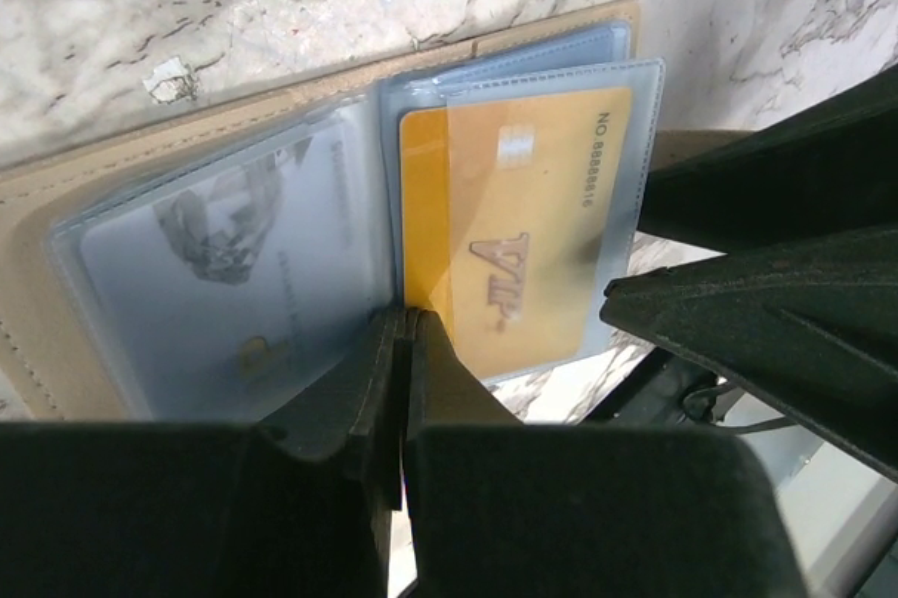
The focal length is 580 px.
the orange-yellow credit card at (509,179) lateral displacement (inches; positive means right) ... 0.9
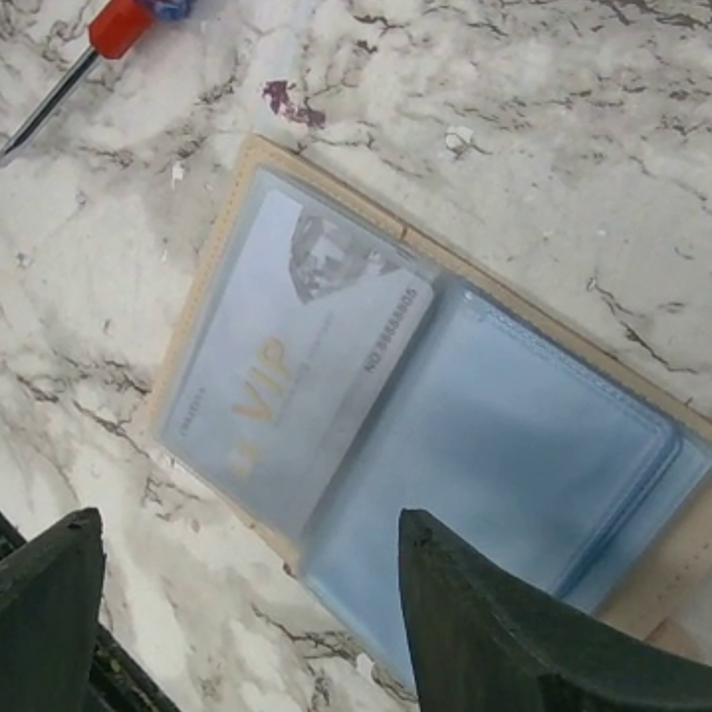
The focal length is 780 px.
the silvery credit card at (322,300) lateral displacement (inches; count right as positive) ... 0.7
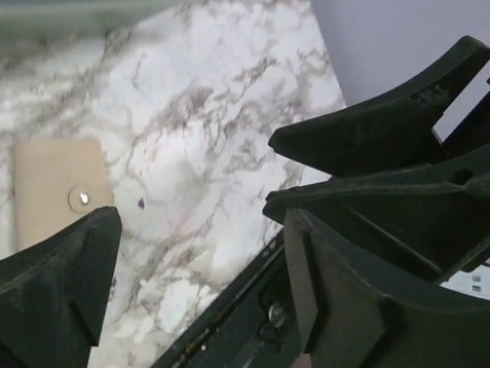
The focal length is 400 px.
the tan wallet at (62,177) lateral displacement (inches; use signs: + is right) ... -5.0
